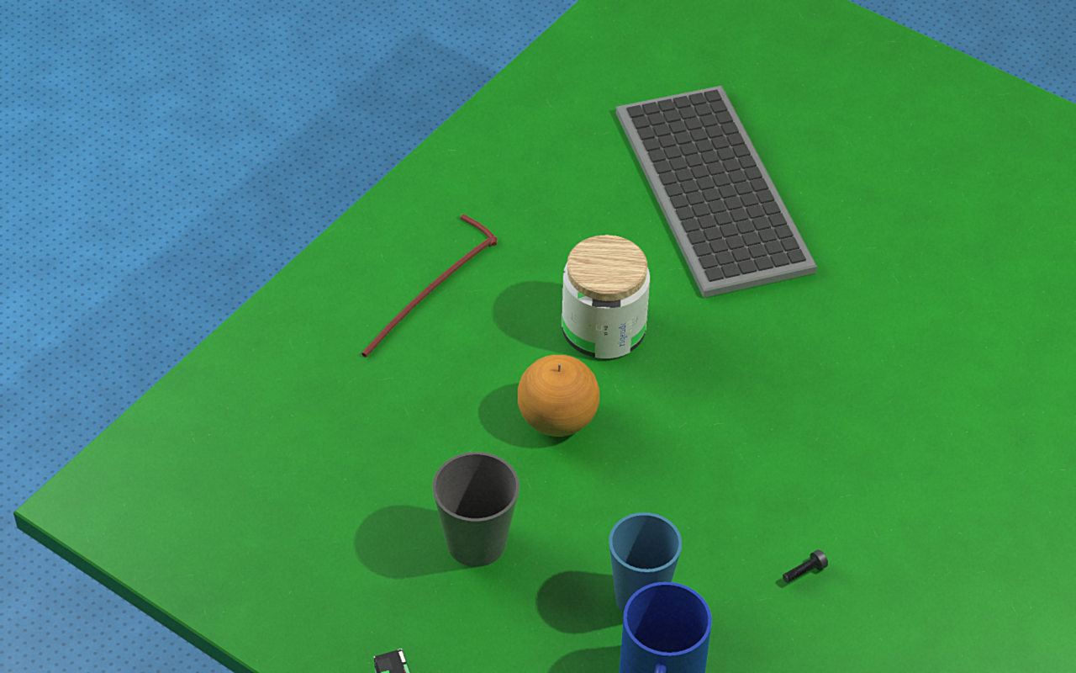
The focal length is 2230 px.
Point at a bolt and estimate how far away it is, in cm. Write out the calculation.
Pixel: (805, 567)
Opposite edges: (782, 578), (825, 556)
Size in pixels = sqrt((825 - 782)^2 + (578 - 556)^2) = 48 px
Actual size ≈ 4.7 cm
Distance = focal length * actual size / size in pixels = 2230 * 4.7 / 48 = 218.4 cm
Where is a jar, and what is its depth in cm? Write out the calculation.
Pixel: (605, 297)
Opposite edges: (603, 358), (608, 236)
Size in pixels = sqrt((608 - 603)^2 + (358 - 236)^2) = 122 px
Actual size ≈ 12.8 cm
Distance = focal length * actual size / size in pixels = 2230 * 12.8 / 122 = 234.0 cm
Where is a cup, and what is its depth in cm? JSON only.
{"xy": [642, 553], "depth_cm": 213.4}
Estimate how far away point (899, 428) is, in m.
2.291
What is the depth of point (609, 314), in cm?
228.8
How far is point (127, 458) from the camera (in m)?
2.251
